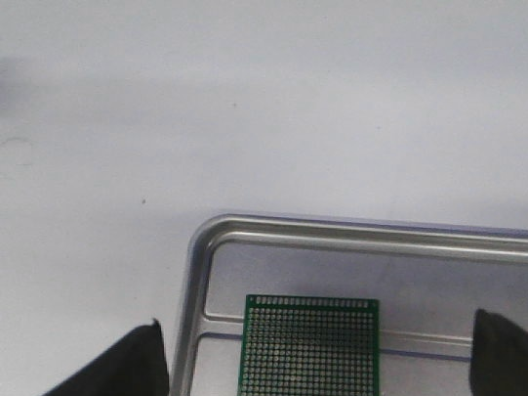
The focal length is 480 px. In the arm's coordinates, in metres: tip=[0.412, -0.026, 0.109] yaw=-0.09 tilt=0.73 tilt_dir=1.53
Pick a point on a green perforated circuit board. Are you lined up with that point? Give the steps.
Green perforated circuit board: pixel (308, 376)
Spot straight below the gripper: (331, 380)
Gap right in the image ≈ -0.009 m
Gap up in the image ≈ 0.001 m
Image right, in the arm's axes = (cos(yaw), sin(yaw)) = (cos(-0.09), sin(-0.09)) = (0.996, -0.090)
Image up, in the arm's axes = (-sin(yaw), cos(yaw)) = (0.090, 0.996)
Move = gap right × image right + gap up × image up = -0.009 × (0.996, -0.090) + 0.001 × (0.090, 0.996) = (-0.009, 0.002) m
New position = tip + move = (0.412, -0.026) + (-0.009, 0.002) = (0.403, -0.024) m
Distance to move = √((-0.009)² + 0.002²) = 0.009 m
Lined up (within 0.02 m)? 0.009 < 0.02, so yes
